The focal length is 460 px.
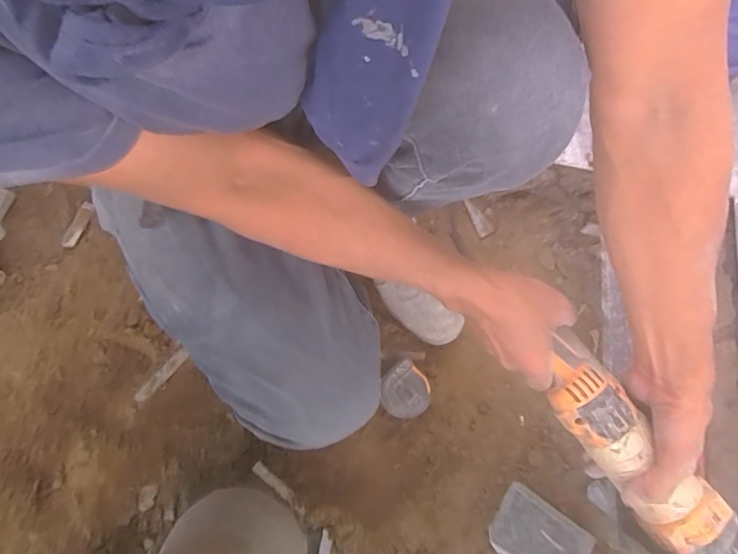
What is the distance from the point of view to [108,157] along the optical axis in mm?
229

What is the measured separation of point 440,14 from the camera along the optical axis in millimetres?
177

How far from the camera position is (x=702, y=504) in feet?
1.392

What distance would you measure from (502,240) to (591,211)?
0.153 metres

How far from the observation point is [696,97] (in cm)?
28.3

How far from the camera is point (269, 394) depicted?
38.8cm

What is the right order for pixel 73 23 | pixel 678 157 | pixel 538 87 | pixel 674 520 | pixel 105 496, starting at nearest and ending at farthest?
pixel 73 23, pixel 538 87, pixel 678 157, pixel 674 520, pixel 105 496

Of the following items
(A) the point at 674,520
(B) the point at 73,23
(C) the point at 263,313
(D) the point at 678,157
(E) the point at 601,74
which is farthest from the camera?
(A) the point at 674,520

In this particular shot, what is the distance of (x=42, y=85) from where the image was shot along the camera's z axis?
0.184m

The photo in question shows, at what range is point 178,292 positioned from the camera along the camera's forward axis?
1.266ft

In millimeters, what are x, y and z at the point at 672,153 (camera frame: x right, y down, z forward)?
(201, -83, 307)

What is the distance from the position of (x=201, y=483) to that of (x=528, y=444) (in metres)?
0.446

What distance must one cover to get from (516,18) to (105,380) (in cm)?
68.3

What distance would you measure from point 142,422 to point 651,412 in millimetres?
609

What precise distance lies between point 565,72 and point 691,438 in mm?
341

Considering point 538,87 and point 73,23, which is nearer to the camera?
point 73,23

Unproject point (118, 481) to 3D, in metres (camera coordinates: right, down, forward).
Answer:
(-0.323, 0.262, 0.587)

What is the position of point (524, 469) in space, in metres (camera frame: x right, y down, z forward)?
(0.215, 0.267, 0.641)

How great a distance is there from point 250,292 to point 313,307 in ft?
0.184

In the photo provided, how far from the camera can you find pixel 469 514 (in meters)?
0.610

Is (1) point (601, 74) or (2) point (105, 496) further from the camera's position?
(2) point (105, 496)

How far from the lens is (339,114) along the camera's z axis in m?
0.275

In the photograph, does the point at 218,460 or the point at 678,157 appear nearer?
the point at 678,157
